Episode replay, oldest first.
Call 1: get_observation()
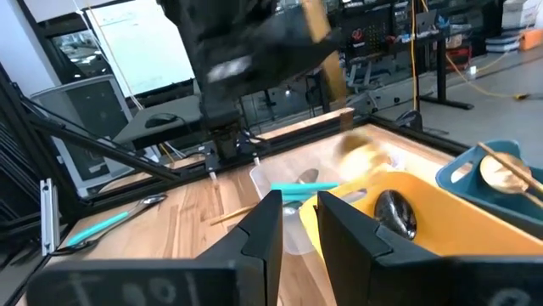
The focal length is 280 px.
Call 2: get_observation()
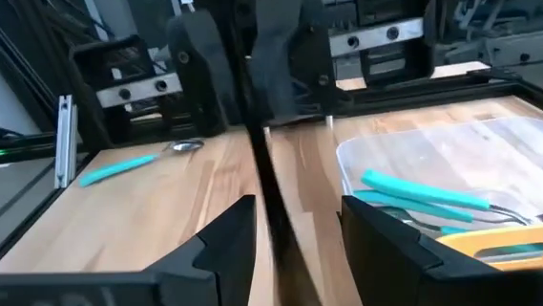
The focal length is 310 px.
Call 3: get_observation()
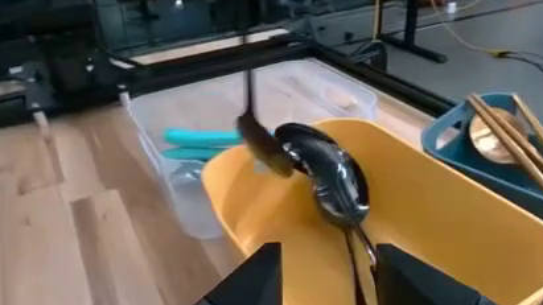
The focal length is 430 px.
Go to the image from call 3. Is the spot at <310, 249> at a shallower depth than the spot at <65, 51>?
Yep.
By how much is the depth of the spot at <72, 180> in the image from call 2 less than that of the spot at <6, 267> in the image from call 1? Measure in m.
1.51 m.
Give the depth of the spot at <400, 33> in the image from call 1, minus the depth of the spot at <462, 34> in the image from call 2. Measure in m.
-0.64 m.
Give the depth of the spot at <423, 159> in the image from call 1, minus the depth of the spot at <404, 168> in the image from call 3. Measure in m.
0.18 m.
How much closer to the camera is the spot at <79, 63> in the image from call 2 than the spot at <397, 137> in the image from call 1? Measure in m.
0.44 m.
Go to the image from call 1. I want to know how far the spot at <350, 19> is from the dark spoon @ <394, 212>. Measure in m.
2.11 m.
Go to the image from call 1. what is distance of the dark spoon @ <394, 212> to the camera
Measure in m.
0.31 m.
